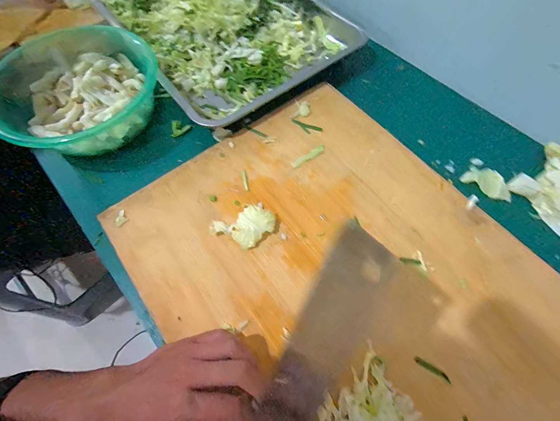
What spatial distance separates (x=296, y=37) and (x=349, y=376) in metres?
0.549

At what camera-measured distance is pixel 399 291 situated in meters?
0.316

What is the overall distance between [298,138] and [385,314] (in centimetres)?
26.4

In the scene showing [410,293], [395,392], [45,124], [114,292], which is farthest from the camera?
[114,292]

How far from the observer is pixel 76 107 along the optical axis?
1.318 feet

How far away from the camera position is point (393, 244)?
1.120ft

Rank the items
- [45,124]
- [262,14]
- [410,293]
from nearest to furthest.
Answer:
[410,293] → [45,124] → [262,14]

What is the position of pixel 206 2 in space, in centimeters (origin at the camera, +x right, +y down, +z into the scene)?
(-12.7, -35.8, 46.5)

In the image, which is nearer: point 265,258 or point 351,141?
point 265,258

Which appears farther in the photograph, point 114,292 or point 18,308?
point 114,292

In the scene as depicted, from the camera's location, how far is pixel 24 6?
524 millimetres

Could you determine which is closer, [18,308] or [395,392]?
[395,392]

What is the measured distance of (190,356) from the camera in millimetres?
257

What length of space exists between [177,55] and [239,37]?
0.117 meters

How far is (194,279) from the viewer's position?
0.328 meters

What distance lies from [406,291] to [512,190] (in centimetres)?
23.1

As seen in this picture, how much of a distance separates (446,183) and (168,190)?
0.389 m

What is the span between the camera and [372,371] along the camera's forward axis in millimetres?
277

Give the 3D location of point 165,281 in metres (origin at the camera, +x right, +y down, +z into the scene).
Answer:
(-0.140, 0.087, 0.332)

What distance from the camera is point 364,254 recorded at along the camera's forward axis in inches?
13.23

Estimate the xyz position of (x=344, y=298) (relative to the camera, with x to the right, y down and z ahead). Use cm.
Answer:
(7.7, 10.4, 31.9)

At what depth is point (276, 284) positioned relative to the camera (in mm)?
328

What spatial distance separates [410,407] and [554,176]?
0.372m
